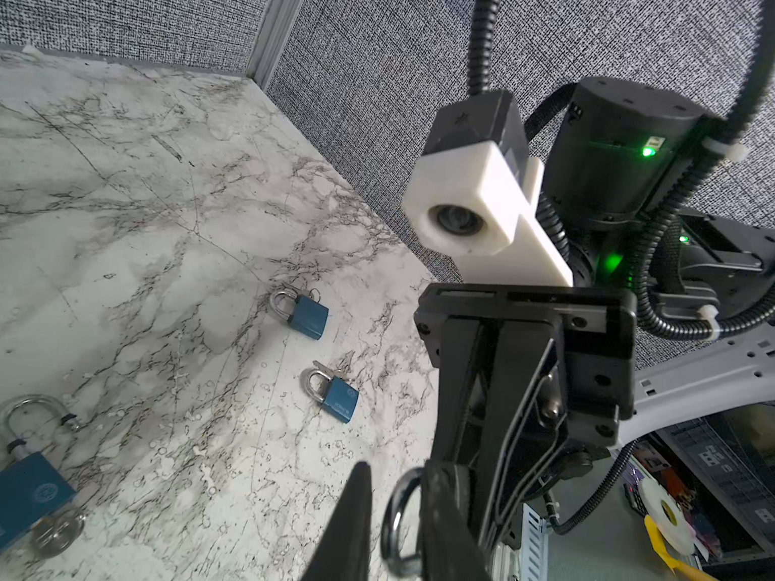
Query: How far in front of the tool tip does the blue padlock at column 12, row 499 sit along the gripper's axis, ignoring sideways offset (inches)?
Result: 2.5 inches from the fingertips.
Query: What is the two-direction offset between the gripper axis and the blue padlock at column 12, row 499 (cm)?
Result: It's 21.8 centimetres to the left and 10.2 centimetres down in the gripper's frame.
